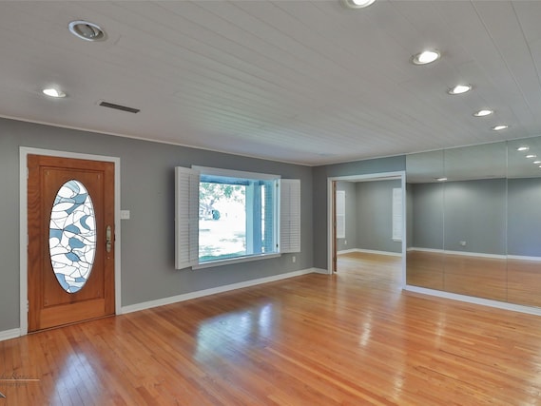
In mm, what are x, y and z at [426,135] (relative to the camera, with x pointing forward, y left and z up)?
(4103, -2075, 899)

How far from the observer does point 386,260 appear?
8404 millimetres

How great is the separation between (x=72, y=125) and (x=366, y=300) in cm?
468

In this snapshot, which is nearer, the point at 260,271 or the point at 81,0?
the point at 81,0

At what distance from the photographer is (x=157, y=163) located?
173 inches

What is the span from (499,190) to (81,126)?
19.2ft

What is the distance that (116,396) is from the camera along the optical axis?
2.25 meters

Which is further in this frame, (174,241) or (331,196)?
(331,196)

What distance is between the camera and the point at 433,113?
10.4 ft

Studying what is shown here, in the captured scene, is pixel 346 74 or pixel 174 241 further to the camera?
pixel 174 241

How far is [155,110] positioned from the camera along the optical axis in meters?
3.04

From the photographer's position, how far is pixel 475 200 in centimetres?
482

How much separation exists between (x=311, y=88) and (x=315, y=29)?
0.83 meters

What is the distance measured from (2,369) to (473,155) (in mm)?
6313

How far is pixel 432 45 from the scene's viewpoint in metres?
1.85

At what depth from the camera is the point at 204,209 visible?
5.09 meters

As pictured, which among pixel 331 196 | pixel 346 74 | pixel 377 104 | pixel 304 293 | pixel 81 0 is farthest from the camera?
pixel 331 196

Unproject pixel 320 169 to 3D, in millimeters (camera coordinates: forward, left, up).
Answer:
(6798, -1117, 740)

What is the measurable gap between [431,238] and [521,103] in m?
2.83

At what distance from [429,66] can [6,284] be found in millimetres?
4478

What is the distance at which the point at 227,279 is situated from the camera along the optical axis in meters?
5.24

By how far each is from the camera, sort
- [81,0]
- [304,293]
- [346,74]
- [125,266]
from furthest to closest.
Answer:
1. [304,293]
2. [125,266]
3. [346,74]
4. [81,0]

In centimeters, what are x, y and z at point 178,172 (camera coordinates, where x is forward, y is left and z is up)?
(438, 134, 44)
